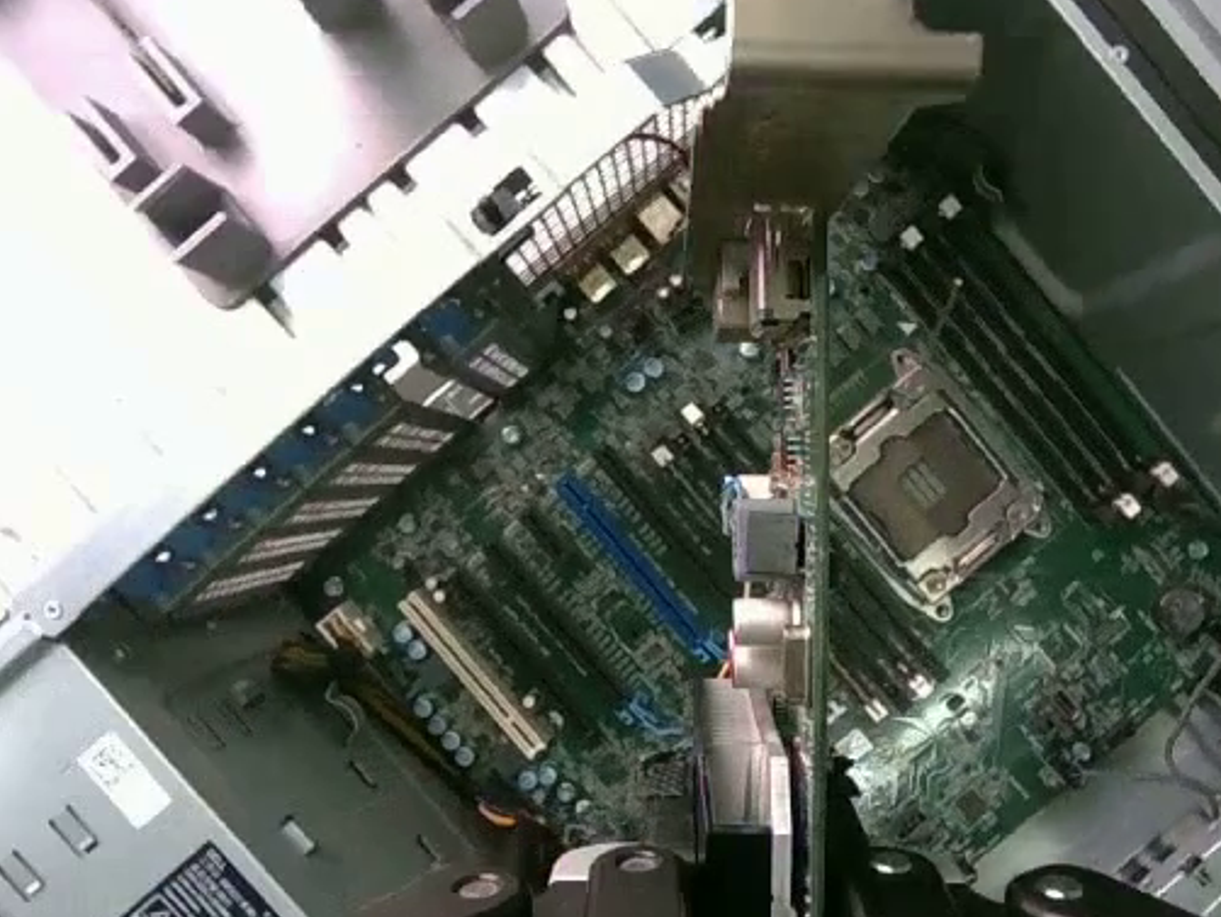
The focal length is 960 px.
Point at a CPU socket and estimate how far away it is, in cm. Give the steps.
Location: (927, 492)
Endpoints: (851, 419), (996, 553)
Size in pixels = sqrt((996 - 851)^2 + (553 - 419)^2) = 197 px
Actual size ≈ 8.4 cm
Depth = focal length * actual size / size in pixels = 960 * 8.4 / 197 = 40.9 cm
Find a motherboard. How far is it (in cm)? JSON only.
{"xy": [538, 589], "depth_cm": 40.8}
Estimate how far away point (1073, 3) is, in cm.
25.8
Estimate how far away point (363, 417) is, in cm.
29.9
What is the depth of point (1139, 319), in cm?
36.1
